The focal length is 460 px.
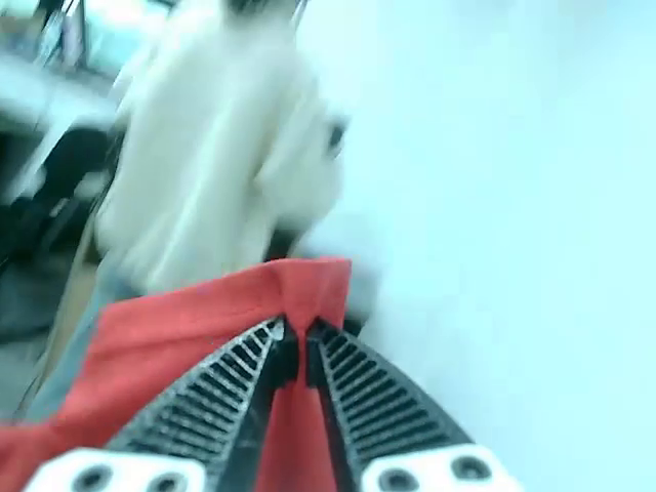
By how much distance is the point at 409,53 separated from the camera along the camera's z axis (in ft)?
2.577

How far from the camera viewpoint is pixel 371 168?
2.451 feet

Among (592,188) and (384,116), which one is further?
(384,116)

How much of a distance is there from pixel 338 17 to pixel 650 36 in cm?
58.3

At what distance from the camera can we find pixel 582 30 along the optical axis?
59.4cm

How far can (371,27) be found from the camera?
34.39 inches

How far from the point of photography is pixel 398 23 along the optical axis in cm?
83.1

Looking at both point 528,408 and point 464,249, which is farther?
point 464,249

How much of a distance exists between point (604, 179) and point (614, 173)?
11 millimetres

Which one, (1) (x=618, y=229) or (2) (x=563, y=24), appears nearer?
(1) (x=618, y=229)

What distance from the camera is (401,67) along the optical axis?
787 millimetres

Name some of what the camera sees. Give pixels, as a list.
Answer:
- red shirt [196, 319]

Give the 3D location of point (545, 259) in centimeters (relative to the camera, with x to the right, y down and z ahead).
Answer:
(24.9, 2.1, 52.2)

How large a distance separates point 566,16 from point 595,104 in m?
0.153

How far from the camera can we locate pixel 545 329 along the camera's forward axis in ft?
1.625

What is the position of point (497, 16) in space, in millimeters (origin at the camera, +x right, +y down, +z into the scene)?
(260, -333, 695)

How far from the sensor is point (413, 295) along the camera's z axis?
24.30 inches

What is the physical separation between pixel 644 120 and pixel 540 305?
23.0 cm
